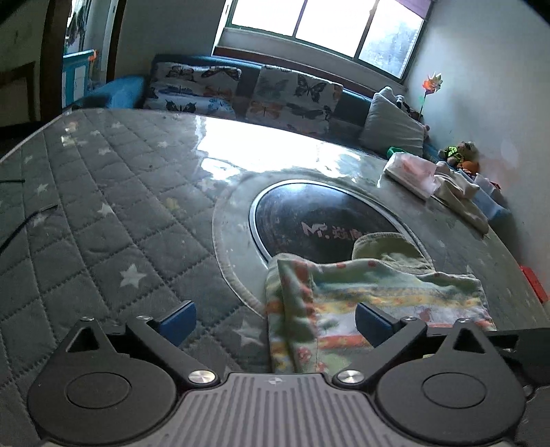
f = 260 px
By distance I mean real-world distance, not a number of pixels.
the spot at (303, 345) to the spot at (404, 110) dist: 2349 mm
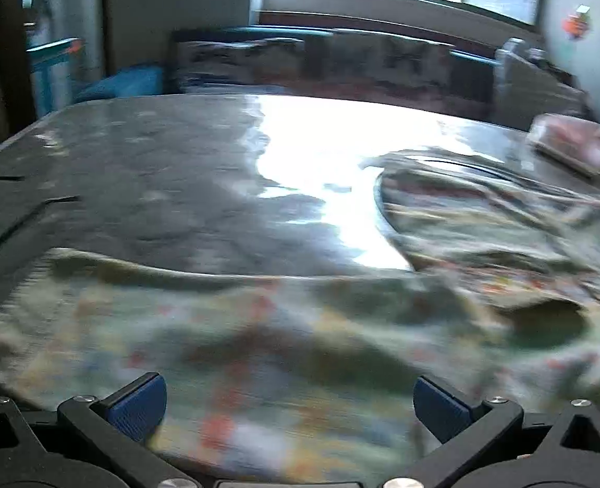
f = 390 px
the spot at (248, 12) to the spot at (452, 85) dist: 1145 mm
